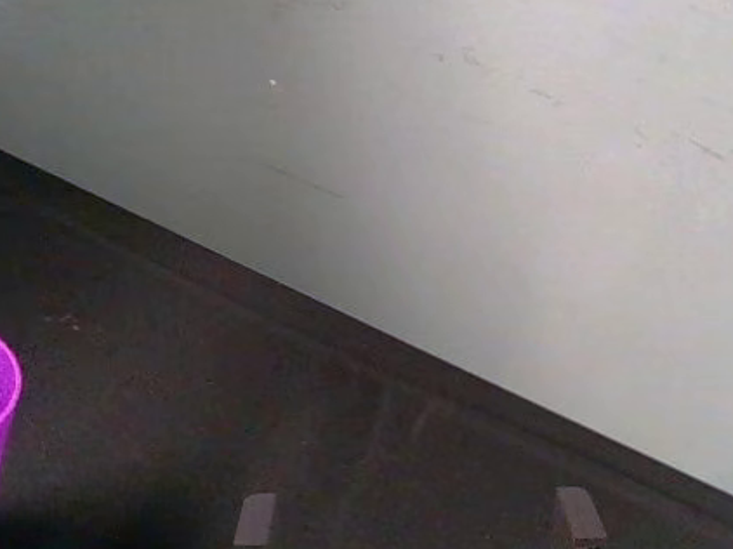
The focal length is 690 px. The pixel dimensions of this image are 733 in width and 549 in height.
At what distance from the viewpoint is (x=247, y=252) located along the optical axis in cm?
80.8

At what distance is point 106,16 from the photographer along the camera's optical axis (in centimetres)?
75.0

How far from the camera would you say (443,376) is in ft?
1.35

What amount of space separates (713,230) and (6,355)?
610mm

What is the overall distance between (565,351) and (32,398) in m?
0.55

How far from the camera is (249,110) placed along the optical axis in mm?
737

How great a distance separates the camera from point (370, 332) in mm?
427

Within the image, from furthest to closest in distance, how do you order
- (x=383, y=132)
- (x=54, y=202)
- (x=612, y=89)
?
(x=383, y=132)
(x=612, y=89)
(x=54, y=202)

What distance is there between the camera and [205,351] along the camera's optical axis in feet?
1.20

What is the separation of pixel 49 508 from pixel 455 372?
0.778ft

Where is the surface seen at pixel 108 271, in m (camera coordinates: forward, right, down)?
(0.397, -0.150, -0.002)

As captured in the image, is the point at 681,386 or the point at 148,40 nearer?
the point at 681,386

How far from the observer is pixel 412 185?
709 mm

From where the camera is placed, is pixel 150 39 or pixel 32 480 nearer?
pixel 32 480

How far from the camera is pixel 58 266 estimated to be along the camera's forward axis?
1.272 ft

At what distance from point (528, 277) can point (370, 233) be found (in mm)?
174

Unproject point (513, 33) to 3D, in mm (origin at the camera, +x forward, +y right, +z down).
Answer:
(623, 135, -222)

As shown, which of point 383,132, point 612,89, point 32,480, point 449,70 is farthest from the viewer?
point 383,132

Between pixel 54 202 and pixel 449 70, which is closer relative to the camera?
pixel 54 202

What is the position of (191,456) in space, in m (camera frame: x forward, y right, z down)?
(0.304, -0.077, 0.080)

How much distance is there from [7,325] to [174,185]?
0.49 meters

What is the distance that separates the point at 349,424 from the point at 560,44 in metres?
0.43

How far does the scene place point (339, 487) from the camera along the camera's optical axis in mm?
313
